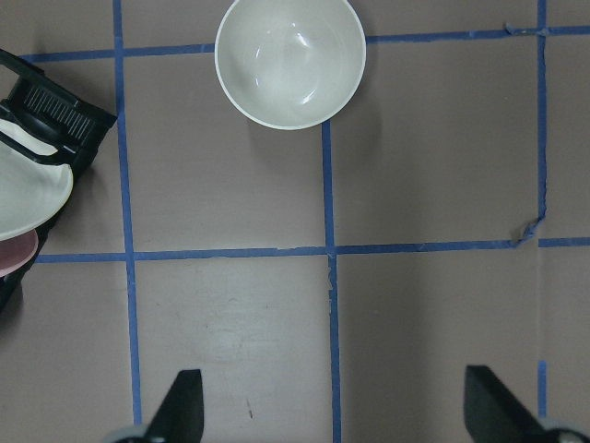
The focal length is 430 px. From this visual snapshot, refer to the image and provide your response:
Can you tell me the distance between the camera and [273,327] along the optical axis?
509 millimetres

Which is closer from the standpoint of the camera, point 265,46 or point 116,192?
point 265,46

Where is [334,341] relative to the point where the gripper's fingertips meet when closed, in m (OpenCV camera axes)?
(0.031, 0.082, 0.347)

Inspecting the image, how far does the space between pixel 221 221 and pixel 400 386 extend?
28.8 centimetres

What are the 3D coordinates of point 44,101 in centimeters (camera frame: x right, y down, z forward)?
(-29.2, -14.0, 49.3)

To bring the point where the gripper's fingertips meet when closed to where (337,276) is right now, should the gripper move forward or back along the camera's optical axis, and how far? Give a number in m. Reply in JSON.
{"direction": "forward", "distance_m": 0.343}

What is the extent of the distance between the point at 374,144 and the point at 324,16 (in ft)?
0.49

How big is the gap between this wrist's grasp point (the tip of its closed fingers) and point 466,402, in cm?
4.8

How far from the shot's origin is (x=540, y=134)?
1.587 feet

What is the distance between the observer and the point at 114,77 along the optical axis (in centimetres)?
50.1

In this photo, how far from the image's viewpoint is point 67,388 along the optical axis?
524 mm

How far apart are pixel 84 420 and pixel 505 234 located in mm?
552

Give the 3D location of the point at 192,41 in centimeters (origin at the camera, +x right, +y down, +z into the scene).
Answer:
(-12.2, -21.1, 49.5)

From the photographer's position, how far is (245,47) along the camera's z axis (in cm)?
46.3

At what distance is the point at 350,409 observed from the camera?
1.675ft

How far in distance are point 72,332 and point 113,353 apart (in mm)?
57

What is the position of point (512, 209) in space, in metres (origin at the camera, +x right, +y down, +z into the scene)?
(0.245, -0.016, 0.488)

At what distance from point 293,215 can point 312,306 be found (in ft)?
0.36

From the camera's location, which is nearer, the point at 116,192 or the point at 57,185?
the point at 57,185

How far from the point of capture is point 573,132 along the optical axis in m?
0.48

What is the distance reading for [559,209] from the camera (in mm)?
486

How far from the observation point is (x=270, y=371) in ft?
1.68

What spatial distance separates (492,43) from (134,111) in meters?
0.42

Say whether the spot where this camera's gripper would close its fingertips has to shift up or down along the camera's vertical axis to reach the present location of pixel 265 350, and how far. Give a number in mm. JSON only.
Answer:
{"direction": "down", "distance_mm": 94}
